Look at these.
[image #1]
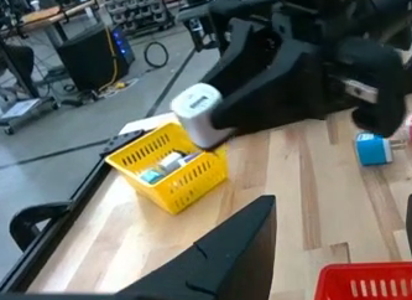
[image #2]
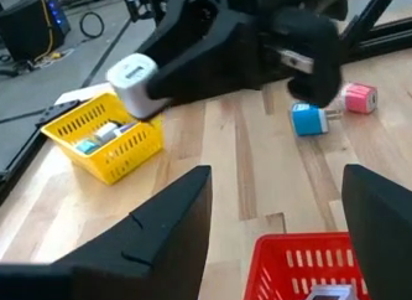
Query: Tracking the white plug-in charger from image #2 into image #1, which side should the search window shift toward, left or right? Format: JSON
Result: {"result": "right"}
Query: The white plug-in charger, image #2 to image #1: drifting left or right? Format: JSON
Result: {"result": "right"}
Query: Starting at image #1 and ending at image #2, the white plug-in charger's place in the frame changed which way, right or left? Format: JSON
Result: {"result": "left"}
